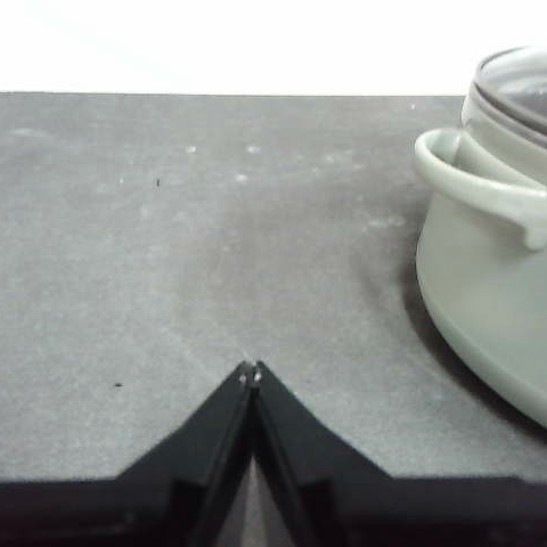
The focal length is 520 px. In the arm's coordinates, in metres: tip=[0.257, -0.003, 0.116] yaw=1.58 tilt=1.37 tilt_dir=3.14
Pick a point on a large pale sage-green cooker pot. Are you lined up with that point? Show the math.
Large pale sage-green cooker pot: pixel (516, 309)
Spot straight below the gripper: below the image
Gap right in the image ~ 0.116 m
Gap up in the image ~ 0.083 m
Image right, in the arm's axes = (cos(yaw), sin(yaw)) = (cos(1.58), sin(1.58)) = (-0.009, 1.000)
Image up, in the arm's axes = (-sin(yaw), cos(yaw)) = (-1.000, -0.009)
Move = gap right * image right + gap up * image up = 0.116 * (-0.009, 1.000) + 0.083 * (-1.000, -0.009) = (-0.084, 0.115) m
Target = tip + move = (0.257, -0.003) + (-0.084, 0.115) = (0.173, 0.112) m
Distance to move = sqrt((-0.084)**2 + 0.115**2) = 0.142 m
Lined up (within 0.02 m)? 0.142 >= 0.02, so no
